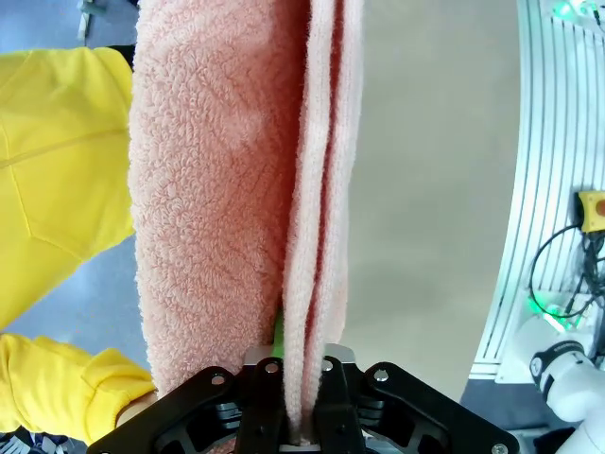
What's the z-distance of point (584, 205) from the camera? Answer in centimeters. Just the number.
51.4

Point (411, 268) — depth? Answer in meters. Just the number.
0.516

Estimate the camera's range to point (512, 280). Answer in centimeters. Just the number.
62.1

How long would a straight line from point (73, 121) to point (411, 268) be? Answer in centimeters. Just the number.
55.0

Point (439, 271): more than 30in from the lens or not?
No.

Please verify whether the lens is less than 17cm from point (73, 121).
No.

